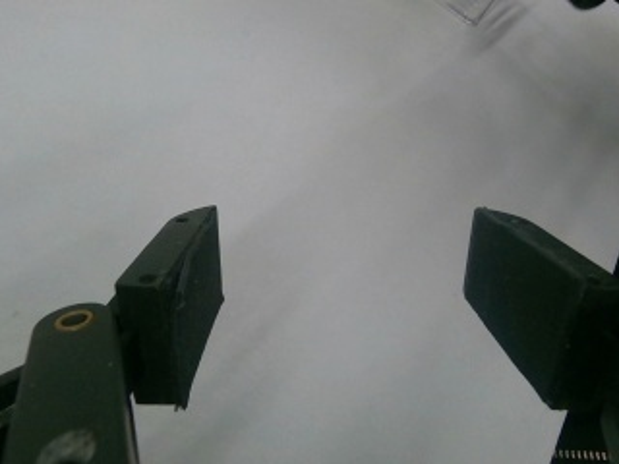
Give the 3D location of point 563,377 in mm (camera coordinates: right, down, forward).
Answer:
(47, 27, 78)

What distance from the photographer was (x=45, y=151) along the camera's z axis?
0.169 metres

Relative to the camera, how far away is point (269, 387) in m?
0.154

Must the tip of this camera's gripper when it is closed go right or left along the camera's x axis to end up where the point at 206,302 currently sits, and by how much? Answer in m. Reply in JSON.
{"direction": "left", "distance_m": 0.031}

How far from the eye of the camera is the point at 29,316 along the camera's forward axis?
0.139 meters

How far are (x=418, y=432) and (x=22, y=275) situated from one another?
15.8cm

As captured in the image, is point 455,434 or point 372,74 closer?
point 455,434

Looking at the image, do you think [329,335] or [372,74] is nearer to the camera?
[329,335]

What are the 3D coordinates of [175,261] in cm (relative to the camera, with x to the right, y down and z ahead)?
(-2.5, 0.6, 7.7)

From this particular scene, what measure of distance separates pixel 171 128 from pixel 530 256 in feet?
0.535

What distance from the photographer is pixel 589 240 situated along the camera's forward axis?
25.2 centimetres

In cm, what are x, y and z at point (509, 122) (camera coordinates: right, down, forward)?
(13.4, -7.3, 28.3)

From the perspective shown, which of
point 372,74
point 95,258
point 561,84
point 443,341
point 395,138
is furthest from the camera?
point 561,84

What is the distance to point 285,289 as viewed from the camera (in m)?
0.174

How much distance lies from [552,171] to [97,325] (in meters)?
0.285

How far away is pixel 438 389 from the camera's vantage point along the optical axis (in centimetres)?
17.5

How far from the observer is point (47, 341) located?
6.5cm

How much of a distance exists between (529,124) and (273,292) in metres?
0.226

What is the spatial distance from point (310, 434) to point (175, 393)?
9.0 centimetres

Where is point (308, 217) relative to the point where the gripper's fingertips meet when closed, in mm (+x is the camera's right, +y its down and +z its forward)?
(-8, -9, 83)

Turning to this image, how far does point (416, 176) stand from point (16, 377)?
20.3cm

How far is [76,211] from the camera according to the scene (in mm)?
162

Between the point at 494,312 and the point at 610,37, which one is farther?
the point at 610,37

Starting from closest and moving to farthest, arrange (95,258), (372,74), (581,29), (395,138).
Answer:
(95,258) < (395,138) < (372,74) < (581,29)

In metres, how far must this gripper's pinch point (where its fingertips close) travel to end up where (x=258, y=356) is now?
0.070

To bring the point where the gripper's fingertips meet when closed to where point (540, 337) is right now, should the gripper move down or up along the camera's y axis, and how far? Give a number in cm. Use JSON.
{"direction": "down", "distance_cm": 1.8}

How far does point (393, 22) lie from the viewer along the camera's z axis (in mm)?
297
